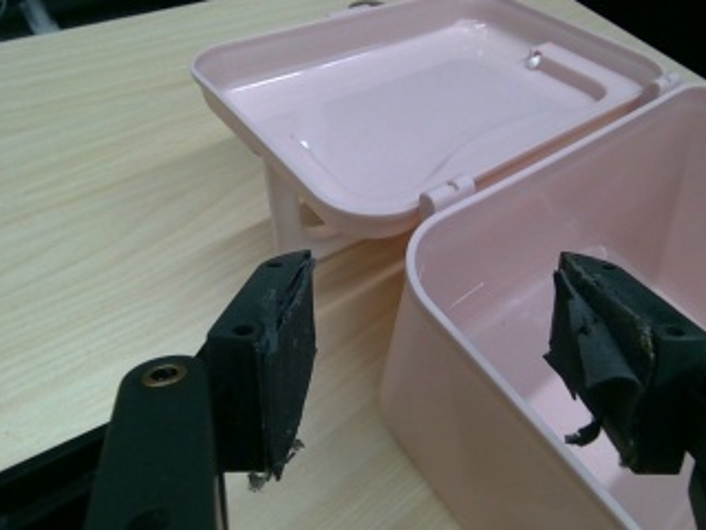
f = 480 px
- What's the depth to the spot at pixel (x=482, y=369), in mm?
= 132
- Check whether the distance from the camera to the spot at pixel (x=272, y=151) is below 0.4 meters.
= yes
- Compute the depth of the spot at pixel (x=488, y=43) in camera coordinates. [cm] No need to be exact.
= 31
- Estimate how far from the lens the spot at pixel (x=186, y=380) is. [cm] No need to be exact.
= 7
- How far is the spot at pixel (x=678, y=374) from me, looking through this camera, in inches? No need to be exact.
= 3
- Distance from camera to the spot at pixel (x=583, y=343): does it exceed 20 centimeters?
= no
